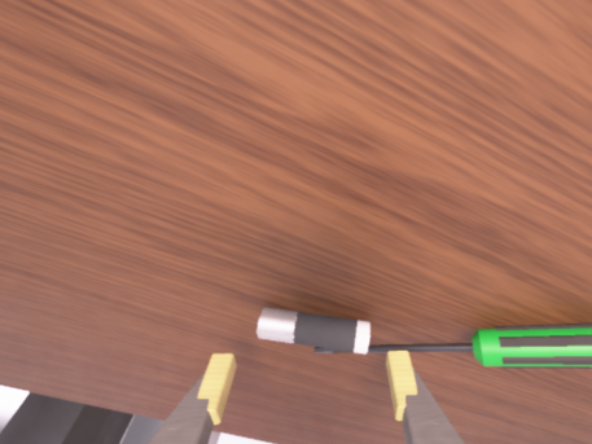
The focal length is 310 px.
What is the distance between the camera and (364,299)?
5.02 inches

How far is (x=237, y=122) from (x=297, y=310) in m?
0.10

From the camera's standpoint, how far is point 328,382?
0.22 metres

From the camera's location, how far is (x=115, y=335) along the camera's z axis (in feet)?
0.75

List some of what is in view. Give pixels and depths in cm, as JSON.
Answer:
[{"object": "battery", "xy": [314, 330], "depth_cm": 13.6}, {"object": "screwdriver", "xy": [534, 346], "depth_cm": 10.6}]

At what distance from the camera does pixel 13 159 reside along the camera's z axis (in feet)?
0.36

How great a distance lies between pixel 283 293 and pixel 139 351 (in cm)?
17.0

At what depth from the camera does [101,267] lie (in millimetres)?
153

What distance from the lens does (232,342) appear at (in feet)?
0.64

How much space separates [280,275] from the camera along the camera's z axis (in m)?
0.13

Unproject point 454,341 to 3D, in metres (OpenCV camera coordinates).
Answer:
(0.076, 0.058, 0.138)

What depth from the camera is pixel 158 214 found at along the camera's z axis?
0.11 m

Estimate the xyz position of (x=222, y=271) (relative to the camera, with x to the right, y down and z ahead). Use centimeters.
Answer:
(-3.0, 2.1, 13.4)
